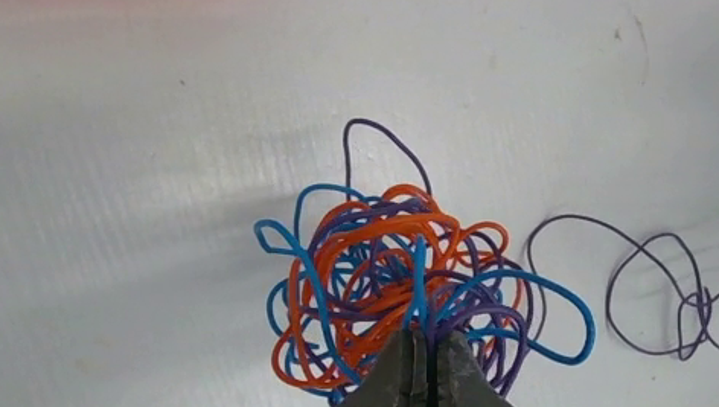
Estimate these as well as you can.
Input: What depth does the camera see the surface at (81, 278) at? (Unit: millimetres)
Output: Close to 267 mm.
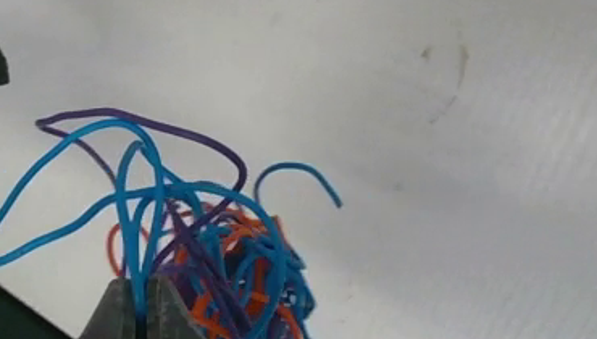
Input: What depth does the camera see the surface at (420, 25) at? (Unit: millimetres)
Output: Close to 335 mm.
